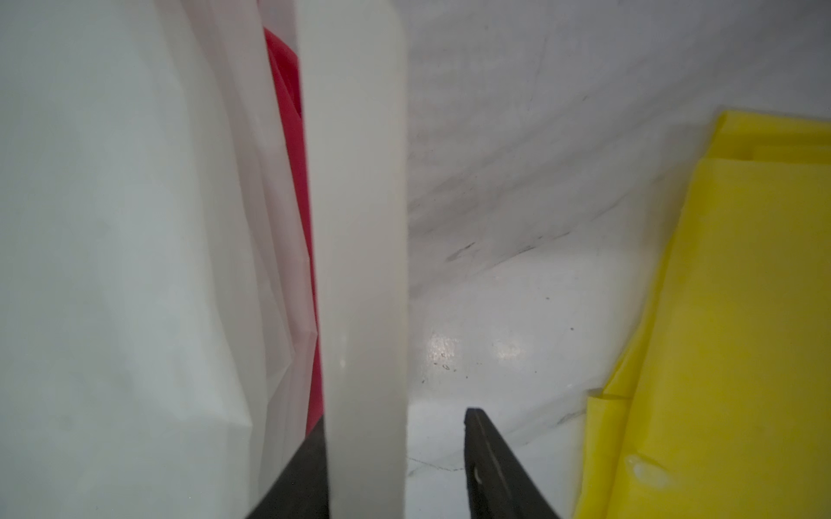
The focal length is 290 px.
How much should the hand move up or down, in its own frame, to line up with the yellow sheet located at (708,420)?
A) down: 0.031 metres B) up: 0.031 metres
A
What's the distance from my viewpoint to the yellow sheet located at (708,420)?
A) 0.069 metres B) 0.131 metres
B
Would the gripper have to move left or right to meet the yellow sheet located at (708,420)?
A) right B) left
A
